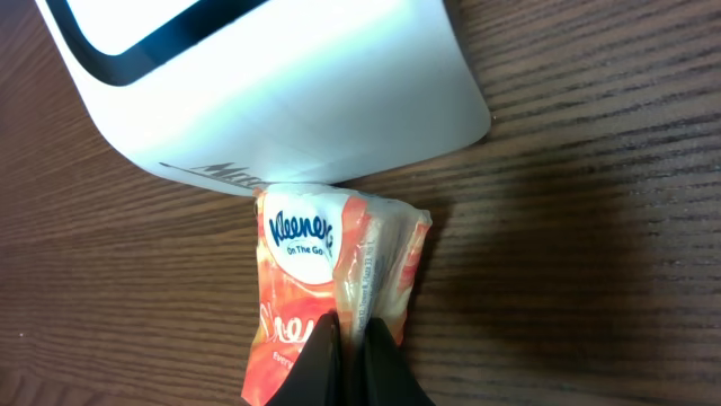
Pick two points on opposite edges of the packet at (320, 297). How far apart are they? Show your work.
Real size ≈ 4.5 cm
Endpoints: (260, 293), (406, 304)
Size in the image = √((406 - 260)² + (304 - 293)²) = 146 px
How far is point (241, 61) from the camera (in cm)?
6.5
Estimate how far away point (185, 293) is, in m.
0.166
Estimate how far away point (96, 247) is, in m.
0.203
